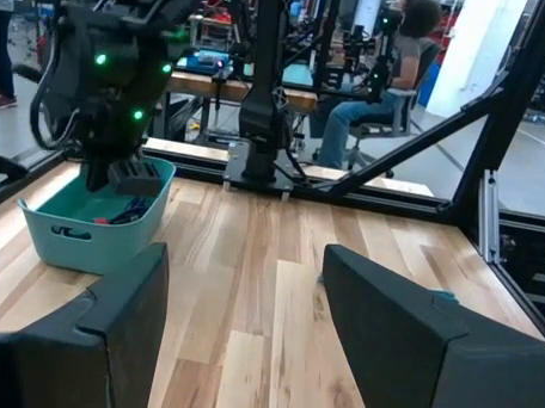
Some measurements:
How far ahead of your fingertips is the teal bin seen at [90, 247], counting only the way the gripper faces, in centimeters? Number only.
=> 28.0
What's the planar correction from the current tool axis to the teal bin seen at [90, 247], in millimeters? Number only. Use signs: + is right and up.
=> (-154, -141)
